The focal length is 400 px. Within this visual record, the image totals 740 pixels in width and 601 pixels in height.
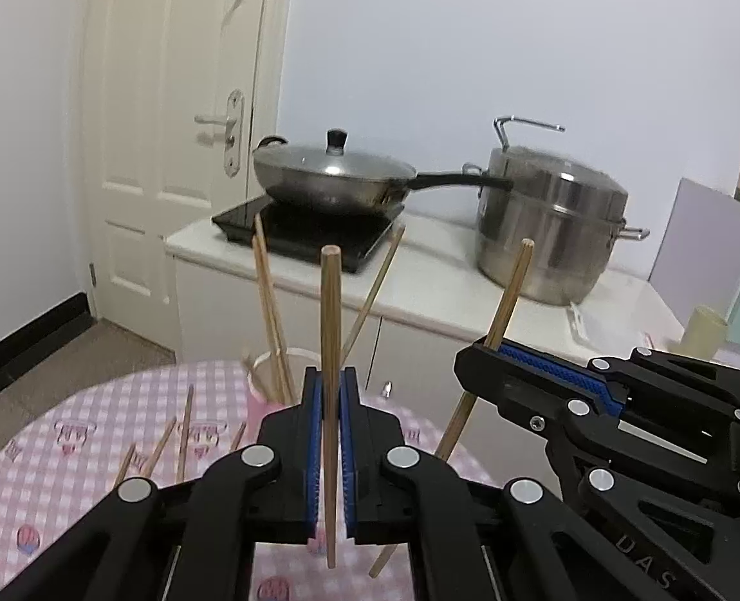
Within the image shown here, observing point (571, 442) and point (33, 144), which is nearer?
point (571, 442)

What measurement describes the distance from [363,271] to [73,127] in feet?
4.58

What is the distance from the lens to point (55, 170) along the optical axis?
1172 mm

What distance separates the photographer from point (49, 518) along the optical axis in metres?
0.23

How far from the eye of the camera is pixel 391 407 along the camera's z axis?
18.85 inches

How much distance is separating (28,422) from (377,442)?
152.3 centimetres

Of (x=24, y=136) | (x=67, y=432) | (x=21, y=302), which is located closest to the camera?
(x=67, y=432)

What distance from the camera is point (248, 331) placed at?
0.65 meters

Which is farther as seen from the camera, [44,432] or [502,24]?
[502,24]

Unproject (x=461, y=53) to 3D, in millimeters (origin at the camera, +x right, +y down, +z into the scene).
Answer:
(229, -570, 788)

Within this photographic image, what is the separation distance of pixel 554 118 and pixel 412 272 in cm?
54.0

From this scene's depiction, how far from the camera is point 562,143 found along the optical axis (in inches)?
32.26

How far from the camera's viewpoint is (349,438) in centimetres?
8.9

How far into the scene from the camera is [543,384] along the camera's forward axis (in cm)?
11.6

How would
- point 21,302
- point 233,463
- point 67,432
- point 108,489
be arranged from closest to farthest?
point 233,463 < point 108,489 < point 67,432 < point 21,302

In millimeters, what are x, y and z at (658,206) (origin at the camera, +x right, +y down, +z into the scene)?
(753, -227, 808)

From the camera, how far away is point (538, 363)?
0.422 feet

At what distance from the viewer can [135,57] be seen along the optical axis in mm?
972

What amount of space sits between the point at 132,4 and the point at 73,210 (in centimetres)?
89.2

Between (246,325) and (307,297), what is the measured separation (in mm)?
135

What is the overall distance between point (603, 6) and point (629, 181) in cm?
44.2

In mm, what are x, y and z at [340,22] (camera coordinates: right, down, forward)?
(-57, -687, 814)

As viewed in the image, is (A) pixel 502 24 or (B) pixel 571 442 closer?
(B) pixel 571 442
